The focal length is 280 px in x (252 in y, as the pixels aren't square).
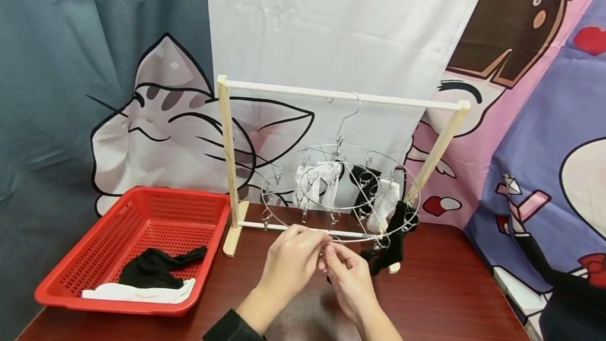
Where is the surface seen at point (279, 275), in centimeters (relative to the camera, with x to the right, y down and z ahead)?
(-3.3, 16.3, 39.0)

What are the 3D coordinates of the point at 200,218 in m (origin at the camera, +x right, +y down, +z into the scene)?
(-0.288, 0.150, 0.789)

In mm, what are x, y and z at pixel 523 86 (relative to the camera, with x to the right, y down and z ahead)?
(468, -196, 611)

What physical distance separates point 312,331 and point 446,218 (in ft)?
1.923

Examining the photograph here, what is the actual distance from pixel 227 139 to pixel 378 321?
433 mm

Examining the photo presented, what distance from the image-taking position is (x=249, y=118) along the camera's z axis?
2.334 ft

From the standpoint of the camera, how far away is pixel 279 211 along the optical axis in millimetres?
879

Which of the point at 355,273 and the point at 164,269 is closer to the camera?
the point at 355,273

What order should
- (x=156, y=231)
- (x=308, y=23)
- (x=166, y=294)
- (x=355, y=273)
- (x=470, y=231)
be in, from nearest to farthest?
(x=355, y=273), (x=166, y=294), (x=308, y=23), (x=156, y=231), (x=470, y=231)

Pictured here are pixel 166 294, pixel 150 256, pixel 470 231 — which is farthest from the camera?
pixel 470 231

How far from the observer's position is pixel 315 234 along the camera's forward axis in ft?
1.355

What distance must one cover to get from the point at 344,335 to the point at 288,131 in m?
0.524

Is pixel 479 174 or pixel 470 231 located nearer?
pixel 479 174

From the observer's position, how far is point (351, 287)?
42.0cm

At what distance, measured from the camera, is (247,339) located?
0.343 m

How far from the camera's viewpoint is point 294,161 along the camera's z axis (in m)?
0.808

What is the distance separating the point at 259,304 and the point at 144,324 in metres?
0.334

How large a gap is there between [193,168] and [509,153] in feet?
2.701

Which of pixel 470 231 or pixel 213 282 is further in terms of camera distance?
pixel 470 231

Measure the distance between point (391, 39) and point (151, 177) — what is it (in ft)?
2.472

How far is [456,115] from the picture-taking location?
0.521 meters

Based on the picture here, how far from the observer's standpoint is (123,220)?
67.5 centimetres

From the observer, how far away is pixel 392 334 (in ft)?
1.265
